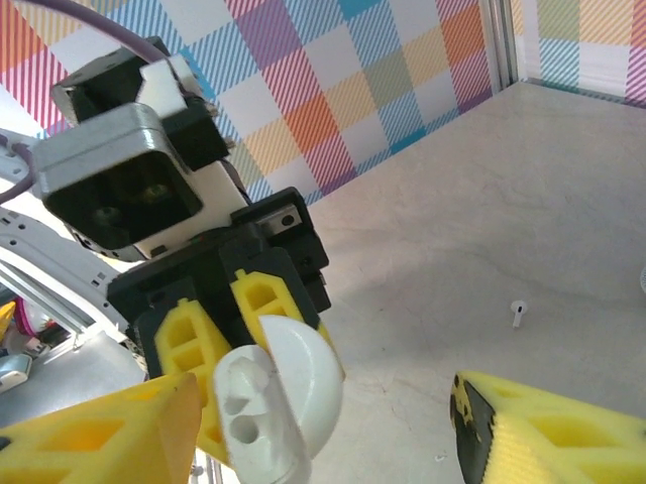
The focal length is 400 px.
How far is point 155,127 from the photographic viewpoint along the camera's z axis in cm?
12.5

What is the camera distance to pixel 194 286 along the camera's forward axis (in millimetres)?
160

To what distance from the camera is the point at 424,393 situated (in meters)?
0.419

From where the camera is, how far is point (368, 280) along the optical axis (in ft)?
1.878

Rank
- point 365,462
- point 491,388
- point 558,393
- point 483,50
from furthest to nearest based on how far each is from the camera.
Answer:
point 483,50 → point 365,462 → point 558,393 → point 491,388

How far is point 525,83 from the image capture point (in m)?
0.789

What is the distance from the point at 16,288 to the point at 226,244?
0.717m

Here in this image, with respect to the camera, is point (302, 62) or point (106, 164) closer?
point (106, 164)

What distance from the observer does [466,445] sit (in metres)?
0.084

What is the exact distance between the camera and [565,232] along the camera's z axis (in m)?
0.492

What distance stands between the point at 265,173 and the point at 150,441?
2.422 ft

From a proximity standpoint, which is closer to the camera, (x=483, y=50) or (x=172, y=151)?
(x=172, y=151)

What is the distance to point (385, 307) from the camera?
526 millimetres

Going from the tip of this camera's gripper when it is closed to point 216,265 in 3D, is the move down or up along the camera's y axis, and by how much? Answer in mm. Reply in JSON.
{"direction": "up", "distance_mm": 25}

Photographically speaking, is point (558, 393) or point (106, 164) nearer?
point (106, 164)

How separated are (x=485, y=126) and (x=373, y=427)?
0.577 m

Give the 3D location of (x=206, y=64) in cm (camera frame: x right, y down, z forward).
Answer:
(-18.4, -29.6, 64.9)

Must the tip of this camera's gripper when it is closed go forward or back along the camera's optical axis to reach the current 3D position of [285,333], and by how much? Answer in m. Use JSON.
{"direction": "forward", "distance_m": 0.031}

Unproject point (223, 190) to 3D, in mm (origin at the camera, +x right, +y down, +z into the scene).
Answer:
(-42, -23, 174)

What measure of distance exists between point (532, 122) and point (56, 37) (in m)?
0.768

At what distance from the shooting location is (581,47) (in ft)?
2.162

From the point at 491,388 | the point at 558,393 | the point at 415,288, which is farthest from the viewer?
the point at 415,288

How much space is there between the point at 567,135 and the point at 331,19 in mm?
434

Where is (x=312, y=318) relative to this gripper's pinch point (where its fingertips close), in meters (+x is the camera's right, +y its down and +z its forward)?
(-0.004, -0.008, 0.052)

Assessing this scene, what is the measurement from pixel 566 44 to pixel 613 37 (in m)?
0.086

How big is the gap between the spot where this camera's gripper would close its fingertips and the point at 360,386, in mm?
389

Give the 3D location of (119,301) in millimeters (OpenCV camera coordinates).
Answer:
(-83, 25, 165)
